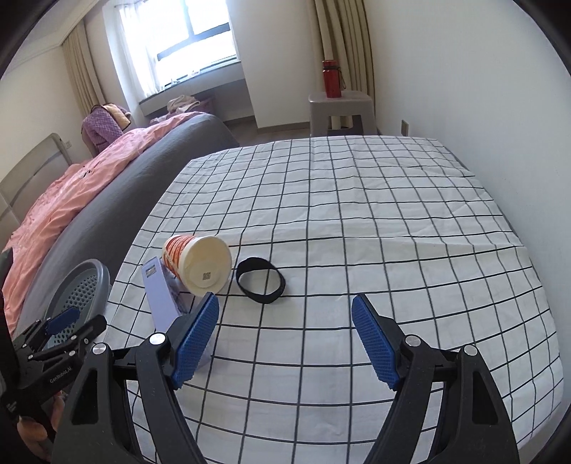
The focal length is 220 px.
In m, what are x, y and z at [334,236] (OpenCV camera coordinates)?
(0.062, -0.004, 0.274)

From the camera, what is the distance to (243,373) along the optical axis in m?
0.182

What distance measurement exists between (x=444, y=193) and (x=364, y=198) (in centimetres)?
15.4

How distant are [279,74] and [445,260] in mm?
1876

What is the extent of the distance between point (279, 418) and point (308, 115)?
2.008 meters

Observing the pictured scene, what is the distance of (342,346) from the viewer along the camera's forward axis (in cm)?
18.6

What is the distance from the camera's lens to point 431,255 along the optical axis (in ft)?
0.755

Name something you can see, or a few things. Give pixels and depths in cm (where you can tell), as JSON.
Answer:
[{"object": "red bottle", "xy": [331, 79], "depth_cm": 75.3}, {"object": "bin", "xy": [82, 289]}, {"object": "cup", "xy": [200, 264], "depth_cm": 22.5}, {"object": "grey stool", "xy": [341, 111], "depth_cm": 78.2}, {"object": "carton", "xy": [161, 296], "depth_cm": 21.0}, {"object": "band", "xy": [261, 280]}]

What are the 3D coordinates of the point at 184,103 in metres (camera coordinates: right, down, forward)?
(-1.043, -1.399, 1.772)

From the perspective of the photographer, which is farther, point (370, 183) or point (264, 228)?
point (370, 183)

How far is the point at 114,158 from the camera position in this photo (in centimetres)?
63.1

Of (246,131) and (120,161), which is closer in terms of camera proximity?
(120,161)

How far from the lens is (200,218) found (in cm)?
36.7

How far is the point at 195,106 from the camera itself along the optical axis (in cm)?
174.9

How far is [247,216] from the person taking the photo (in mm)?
343

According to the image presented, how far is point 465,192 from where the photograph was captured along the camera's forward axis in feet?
0.957

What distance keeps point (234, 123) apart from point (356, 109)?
1932 mm

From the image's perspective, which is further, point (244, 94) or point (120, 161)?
point (244, 94)
